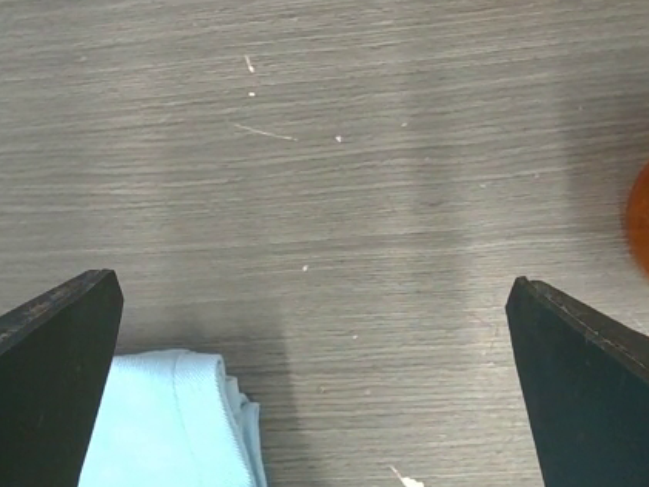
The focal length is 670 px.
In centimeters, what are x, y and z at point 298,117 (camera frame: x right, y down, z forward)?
(-1.5, -7.0, 36.8)

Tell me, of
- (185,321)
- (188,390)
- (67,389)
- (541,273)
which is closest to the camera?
(67,389)

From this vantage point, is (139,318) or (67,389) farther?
(139,318)

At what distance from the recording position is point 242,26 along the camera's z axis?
37.4cm

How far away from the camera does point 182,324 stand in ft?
1.23

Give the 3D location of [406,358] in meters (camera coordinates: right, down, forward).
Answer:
(0.043, 0.061, 0.357)

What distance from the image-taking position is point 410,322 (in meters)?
0.36

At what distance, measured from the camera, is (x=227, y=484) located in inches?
12.28

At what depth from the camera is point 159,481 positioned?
31.3 centimetres

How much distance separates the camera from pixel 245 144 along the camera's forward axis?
1.219 feet

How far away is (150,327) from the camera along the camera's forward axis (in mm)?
376

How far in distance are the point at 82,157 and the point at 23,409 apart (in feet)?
1.00

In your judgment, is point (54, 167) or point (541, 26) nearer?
point (541, 26)

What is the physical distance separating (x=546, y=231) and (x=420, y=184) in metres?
0.07

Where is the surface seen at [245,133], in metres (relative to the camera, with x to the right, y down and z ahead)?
(-0.044, -0.062, 0.372)

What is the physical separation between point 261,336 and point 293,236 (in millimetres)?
58

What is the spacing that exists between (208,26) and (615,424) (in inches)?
13.20

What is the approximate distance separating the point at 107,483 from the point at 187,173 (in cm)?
16.5

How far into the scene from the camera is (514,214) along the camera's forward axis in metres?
0.35

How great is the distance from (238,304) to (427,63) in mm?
168

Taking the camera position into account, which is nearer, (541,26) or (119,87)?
(541,26)

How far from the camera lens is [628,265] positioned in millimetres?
344

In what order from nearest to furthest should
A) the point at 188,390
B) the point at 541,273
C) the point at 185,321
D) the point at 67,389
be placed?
the point at 67,389 < the point at 188,390 < the point at 541,273 < the point at 185,321
